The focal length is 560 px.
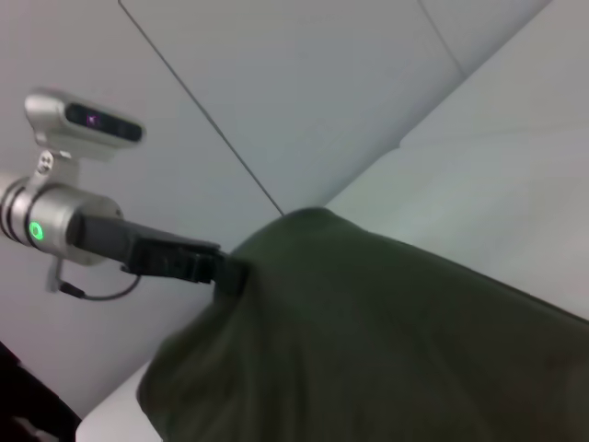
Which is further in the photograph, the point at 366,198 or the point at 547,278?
the point at 366,198

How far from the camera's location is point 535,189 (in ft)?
1.631

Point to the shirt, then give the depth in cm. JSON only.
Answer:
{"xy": [367, 342], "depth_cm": 41.0}

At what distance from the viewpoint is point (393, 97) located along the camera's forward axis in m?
0.938

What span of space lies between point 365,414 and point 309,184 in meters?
0.573

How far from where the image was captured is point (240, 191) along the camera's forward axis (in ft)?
2.822

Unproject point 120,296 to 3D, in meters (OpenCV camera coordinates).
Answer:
(-0.260, 0.104, 0.813)

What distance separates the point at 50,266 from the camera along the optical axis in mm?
763

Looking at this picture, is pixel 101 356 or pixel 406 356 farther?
pixel 101 356

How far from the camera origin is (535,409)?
0.297 metres

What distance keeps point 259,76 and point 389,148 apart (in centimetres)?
24.8

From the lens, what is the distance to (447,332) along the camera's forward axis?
38.0cm

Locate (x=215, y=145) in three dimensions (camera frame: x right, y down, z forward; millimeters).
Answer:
(-126, -119, 839)

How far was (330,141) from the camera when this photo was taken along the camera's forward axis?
0.905 metres

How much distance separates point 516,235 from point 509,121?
260 mm

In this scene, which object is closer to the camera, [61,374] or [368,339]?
[368,339]

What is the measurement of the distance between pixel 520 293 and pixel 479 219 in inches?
5.74

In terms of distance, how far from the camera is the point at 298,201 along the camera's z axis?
0.895m
